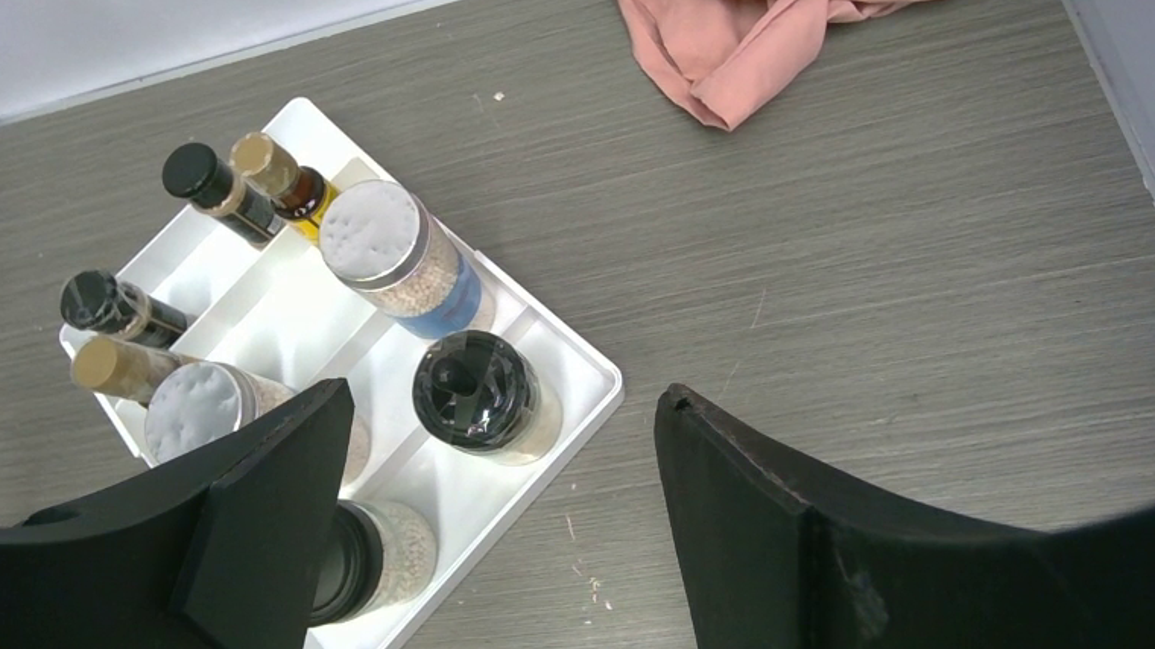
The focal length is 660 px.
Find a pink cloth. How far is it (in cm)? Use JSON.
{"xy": [730, 5], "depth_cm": 46.5}
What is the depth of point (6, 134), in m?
0.644
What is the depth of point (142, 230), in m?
0.569
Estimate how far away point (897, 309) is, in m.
0.409
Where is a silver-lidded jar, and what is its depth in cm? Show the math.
Position in the image: (391, 254)
Endpoints: (372, 303), (444, 231)
Size in pixels = √((444 - 372)² + (303 - 231)²) = 102 px
Physical size ≈ 5.4 cm
Distance = focal length · physical size / size in pixels = 660 · 5.4 / 102 = 34.9 cm
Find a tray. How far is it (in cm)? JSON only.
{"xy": [237, 286], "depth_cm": 49.6}
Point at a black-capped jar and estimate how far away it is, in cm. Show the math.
Position in the image: (488, 408)
Endpoints: (462, 451), (516, 350)
Size in pixels = √((516 - 462)² + (451 - 350)²) = 115 px
Physical size ≈ 5.9 cm
Distance = focal length · physical size / size in pixels = 660 · 5.9 / 115 = 33.9 cm
